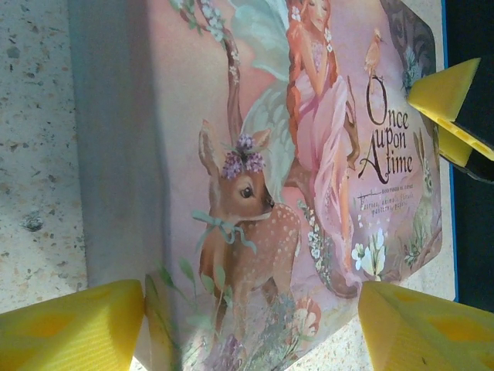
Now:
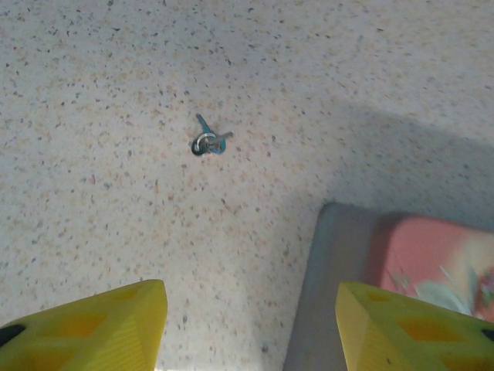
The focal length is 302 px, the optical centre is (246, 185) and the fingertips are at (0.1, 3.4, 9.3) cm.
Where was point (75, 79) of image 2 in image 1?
out of view
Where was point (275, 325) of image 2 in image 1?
[43, 182]
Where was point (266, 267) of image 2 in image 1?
out of view
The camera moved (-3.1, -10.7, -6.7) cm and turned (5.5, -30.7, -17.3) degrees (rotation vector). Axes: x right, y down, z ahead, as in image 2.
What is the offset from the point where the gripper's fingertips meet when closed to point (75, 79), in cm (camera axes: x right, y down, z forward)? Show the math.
Match in image 1: out of view, so can't triangulate
Estimated depth ≈ 19.0 cm
Right of the camera ≈ -11.0 cm
Down from the camera ≈ -6.7 cm
Offset = (right, down, depth) - fingertips = (-11.0, -6.7, 19.0) - (0.1, 3.4, 9.3) = (-11.1, -10.1, 9.7) cm
Would the fingertips close on that exact spot? no
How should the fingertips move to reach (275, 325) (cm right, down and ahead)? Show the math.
Match in image 1: (43, 182)
Lens distortion: small
Corrected for the turn = (43, 182) rotated by (-5.5, 30.7, 17.3) degrees = (231, 181)
Shift in y = 181 - 325 = -144 px
Pixels from centre = 181 - 185 = -4 px
Depth = (focal length × move down - pixels from centre × move ahead) / shift = (302 × (-10.7) - (-4) × (-6.7)) / (-144) = (-3231.4 - 26.8) / (-144) = -3258.2 / (-144) = 22.6 cm
Right of the camera = (x - centre x) × depth / focal length = (275 - 246) × 22.6 / 302 = 2.2 cm
Down from the camera = (y - centre y) × depth / focal length = (325 - 185) × 22.6 / 302 = 10.5 cm
Offset = (right, down, depth) - fingertips = (2.2, 10.5, 22.6) - (0.1, 3.4, 9.3) = (2.1, 7.1, 13.3) cm
Would the fingertips close on that exact spot? no
